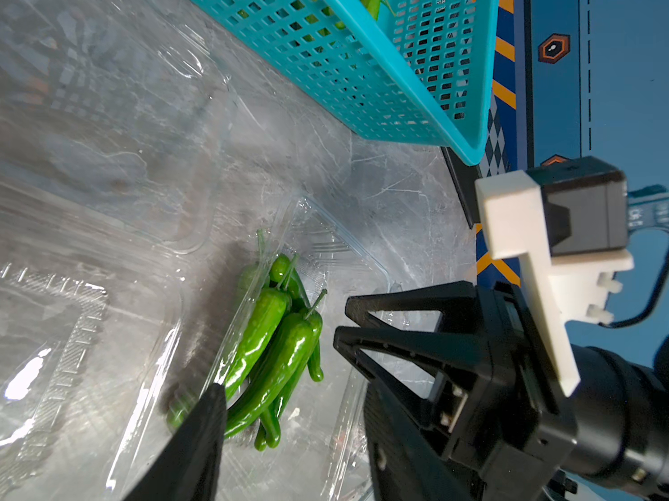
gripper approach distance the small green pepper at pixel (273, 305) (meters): 0.099
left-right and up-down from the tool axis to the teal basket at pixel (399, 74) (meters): right 0.055, up 0.083
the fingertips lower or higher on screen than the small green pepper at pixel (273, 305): lower
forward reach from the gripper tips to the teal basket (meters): 0.120
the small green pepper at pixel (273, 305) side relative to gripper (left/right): left
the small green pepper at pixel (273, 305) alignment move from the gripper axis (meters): left 0.018, down 0.049
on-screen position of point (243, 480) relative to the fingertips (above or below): below
